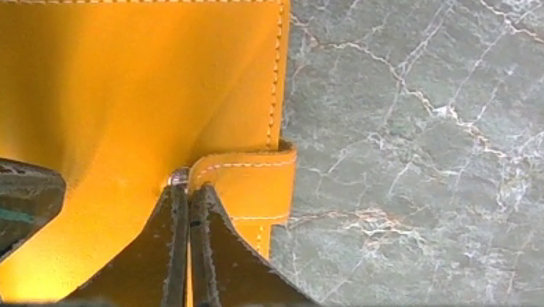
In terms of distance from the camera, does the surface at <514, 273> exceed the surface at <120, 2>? yes
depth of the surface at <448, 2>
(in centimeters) 17.3 centimeters
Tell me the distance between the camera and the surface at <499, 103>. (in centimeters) 19.2 centimeters
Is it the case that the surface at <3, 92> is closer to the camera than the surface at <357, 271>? yes
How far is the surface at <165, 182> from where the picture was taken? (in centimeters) 15.4 centimeters
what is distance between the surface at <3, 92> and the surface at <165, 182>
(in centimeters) 4.6 centimeters
